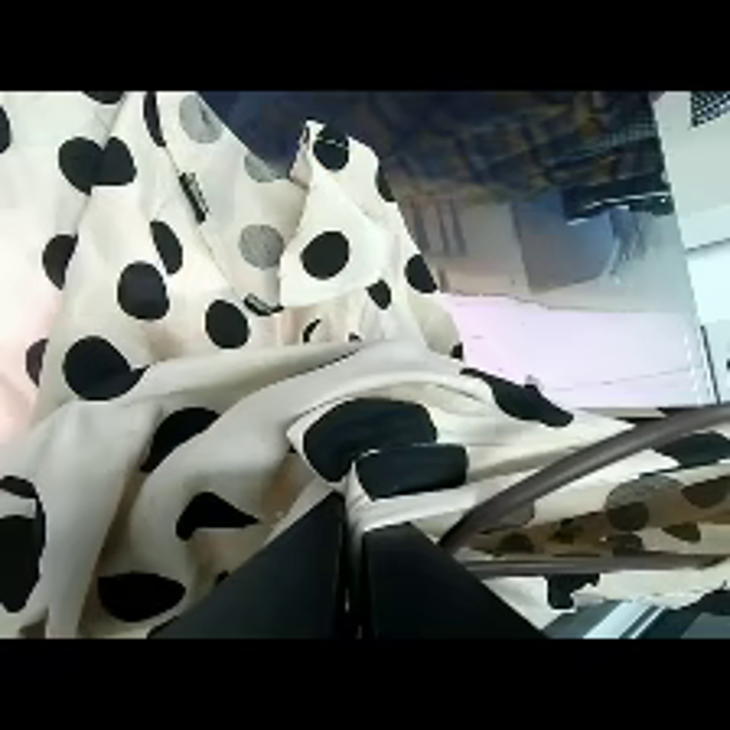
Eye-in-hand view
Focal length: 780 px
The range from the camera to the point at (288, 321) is 47 cm.
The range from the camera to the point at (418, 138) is 61 cm.
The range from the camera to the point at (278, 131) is 48 cm.
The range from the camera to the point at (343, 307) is 49 cm.
